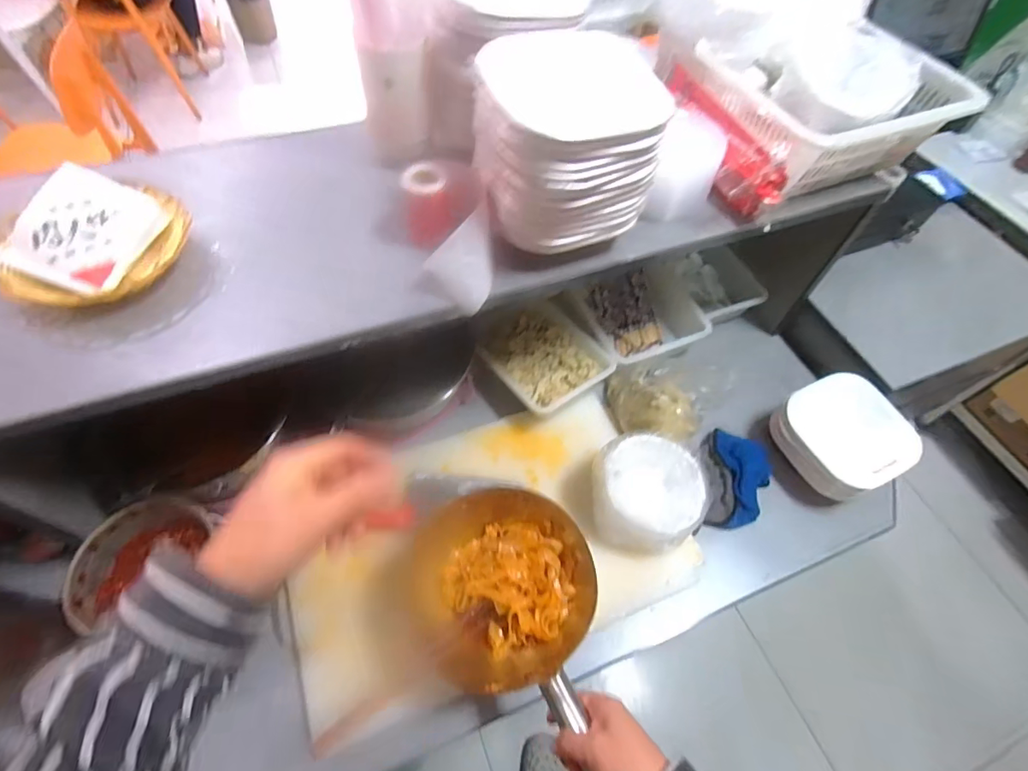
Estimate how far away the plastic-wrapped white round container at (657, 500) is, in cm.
76.1
